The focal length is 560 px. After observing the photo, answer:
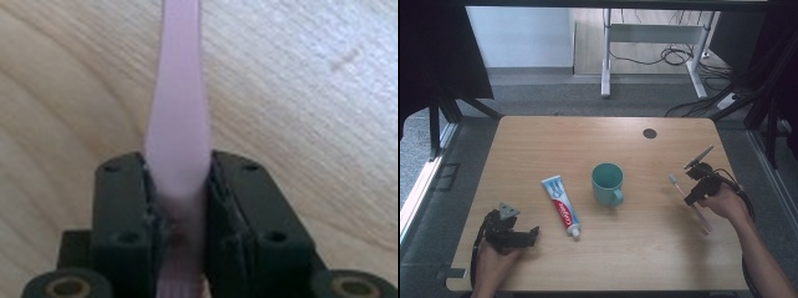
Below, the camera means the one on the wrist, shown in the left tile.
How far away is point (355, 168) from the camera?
14.0 cm

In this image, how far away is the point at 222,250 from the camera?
8.7 centimetres

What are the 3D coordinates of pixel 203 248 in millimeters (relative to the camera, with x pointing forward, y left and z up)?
(97, -1, -17)

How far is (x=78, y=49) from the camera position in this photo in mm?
136

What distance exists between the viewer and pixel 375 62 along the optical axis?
0.452ft

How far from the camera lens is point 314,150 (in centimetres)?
13.9

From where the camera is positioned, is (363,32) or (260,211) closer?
(260,211)

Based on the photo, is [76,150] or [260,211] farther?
[76,150]

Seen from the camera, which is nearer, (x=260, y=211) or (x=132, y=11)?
(x=260, y=211)

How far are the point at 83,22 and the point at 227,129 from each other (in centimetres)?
4.4

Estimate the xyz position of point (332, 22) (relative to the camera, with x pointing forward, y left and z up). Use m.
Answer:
(0.137, -0.031, 0.030)

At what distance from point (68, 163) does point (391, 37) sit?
0.083 metres

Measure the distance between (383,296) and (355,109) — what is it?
0.241 feet

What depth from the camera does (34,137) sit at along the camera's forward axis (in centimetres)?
13.8

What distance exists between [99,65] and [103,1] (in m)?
0.016

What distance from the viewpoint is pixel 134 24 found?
0.447 ft

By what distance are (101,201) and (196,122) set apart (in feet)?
0.076

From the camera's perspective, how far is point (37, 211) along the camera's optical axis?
0.140 metres

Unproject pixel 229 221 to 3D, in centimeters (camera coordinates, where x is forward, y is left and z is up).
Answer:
(8.4, -0.4, -1.1)

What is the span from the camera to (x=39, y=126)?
0.452 feet
